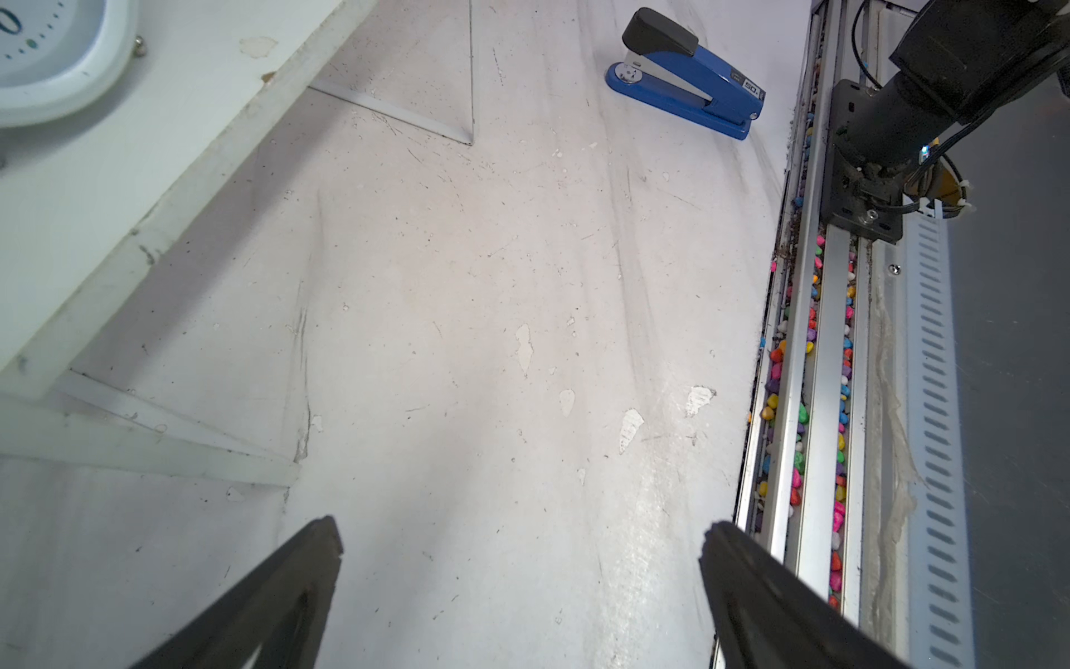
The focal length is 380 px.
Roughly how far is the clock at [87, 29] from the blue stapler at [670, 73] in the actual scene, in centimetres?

Approximately 41 centimetres.

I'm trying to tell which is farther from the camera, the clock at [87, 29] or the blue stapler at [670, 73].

The blue stapler is deeper.

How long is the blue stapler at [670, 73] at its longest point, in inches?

Roughly 5 inches at its longest.

